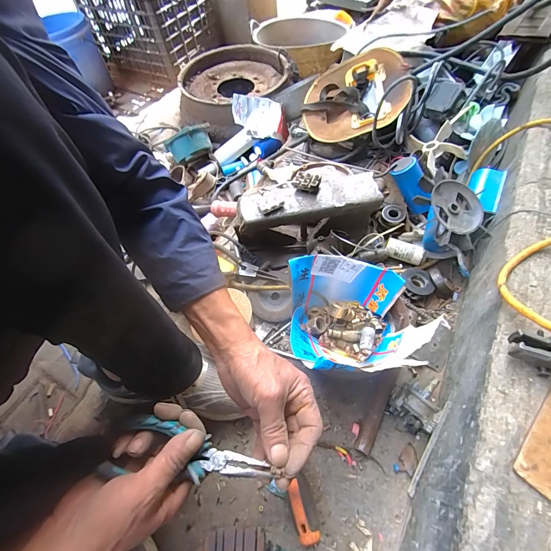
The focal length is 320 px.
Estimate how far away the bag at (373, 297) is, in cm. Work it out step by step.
Endpoints: (290, 326), (449, 326)
Real size ≈ 25.0 cm
Size in the image = 449 - 290 = 159 px
Depth = focal length × real size / size in the image = 320 × 25.0 / 159 = 50.3 cm
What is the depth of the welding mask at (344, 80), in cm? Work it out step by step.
Endpoints: (306, 128), (412, 82)
Real size ≈ 28.4 cm
Size in the image = √((412 - 306)² + (128 - 82)²) = 116 px
Depth = focal length × real size / size in the image = 320 × 28.4 / 116 = 78.3 cm
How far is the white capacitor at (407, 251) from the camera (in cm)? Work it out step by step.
Endpoints: (385, 246), (424, 257)
Real size ≈ 7.6 cm
Size in the image = √((424 - 385)² + (257 - 246)²) = 41 px
Depth = focal length × real size / size in the image = 320 × 7.6 / 41 = 59.3 cm
